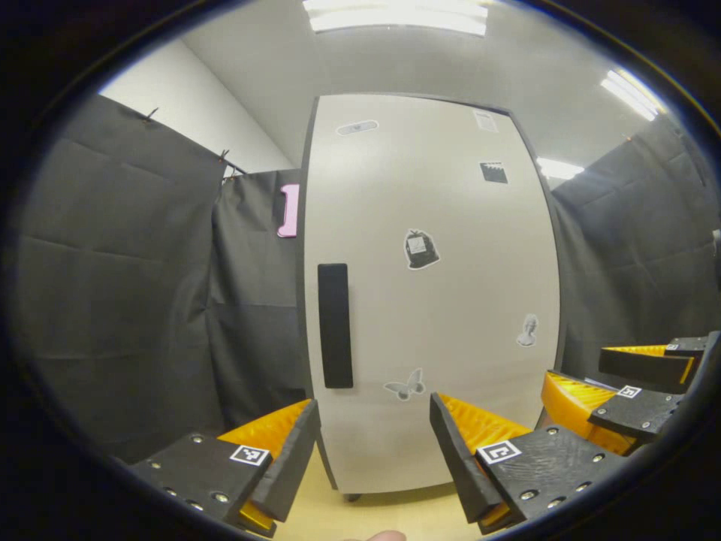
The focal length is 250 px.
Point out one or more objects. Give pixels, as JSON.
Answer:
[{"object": "cabinet door", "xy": [435, 300]}]

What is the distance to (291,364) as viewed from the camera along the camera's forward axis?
0.89 metres

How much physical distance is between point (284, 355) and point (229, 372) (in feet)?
0.95

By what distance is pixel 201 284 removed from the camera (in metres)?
0.89

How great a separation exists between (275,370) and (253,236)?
68.2cm

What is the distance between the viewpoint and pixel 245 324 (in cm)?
91.4

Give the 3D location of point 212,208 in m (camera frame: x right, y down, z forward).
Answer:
(-0.750, -0.357, 1.012)

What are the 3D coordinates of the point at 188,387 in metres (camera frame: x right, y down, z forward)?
(-0.701, 0.528, 0.673)

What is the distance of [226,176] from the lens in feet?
3.94

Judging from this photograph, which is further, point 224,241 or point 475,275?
point 224,241

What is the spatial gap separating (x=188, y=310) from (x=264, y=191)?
0.75 m

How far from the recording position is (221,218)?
102.2 cm

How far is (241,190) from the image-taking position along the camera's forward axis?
3.571 feet

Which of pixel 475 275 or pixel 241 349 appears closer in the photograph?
pixel 475 275

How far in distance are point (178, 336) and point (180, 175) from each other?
0.81 meters

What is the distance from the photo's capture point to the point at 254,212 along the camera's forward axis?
3.503 ft

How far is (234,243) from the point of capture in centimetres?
100.3
